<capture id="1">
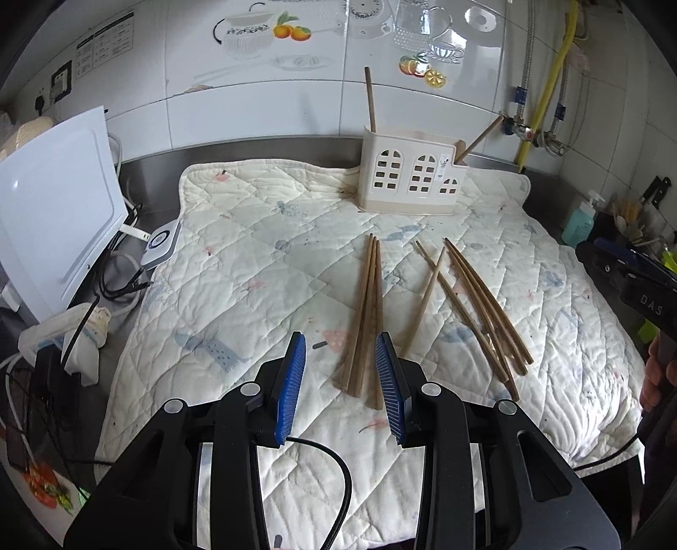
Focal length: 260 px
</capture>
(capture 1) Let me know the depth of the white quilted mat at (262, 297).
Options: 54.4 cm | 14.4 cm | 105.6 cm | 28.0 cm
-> 28.0 cm
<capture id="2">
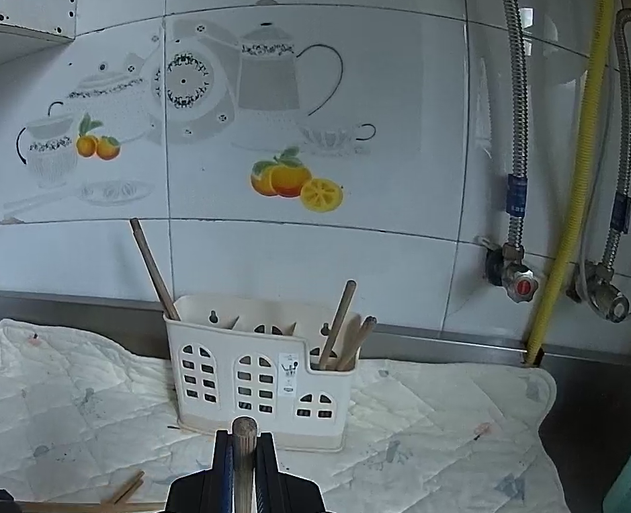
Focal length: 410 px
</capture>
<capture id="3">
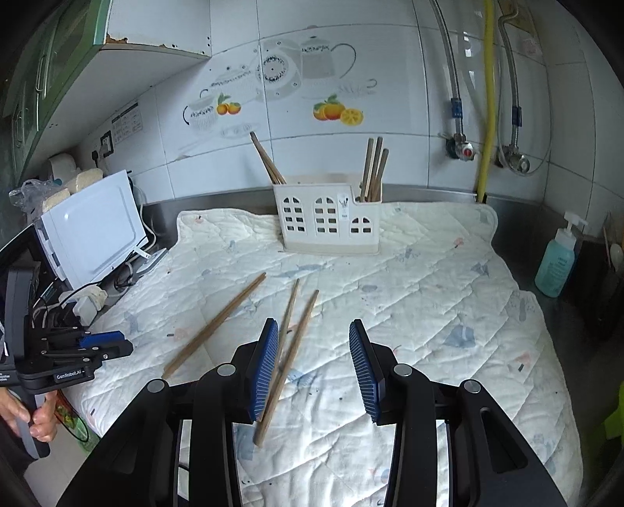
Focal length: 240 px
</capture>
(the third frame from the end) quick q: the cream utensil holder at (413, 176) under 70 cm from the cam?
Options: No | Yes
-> Yes
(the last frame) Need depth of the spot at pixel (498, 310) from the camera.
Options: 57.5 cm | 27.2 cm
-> 27.2 cm
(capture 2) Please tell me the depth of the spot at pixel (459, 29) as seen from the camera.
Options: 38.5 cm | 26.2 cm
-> 38.5 cm
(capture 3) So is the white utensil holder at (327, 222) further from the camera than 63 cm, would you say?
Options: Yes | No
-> No
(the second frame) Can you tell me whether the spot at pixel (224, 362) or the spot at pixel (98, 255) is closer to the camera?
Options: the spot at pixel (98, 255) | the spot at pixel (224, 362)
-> the spot at pixel (224, 362)
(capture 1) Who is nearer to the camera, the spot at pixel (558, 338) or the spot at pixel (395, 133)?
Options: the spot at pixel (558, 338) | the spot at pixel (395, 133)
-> the spot at pixel (558, 338)
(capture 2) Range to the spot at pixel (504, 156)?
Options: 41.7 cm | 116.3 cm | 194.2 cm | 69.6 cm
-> 41.7 cm
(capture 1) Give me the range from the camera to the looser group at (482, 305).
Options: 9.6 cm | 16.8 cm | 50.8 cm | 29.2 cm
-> 29.2 cm
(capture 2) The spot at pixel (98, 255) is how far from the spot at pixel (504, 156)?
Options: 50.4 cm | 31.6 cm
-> 50.4 cm
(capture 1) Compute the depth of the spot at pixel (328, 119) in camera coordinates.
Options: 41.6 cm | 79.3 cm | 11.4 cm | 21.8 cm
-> 41.6 cm
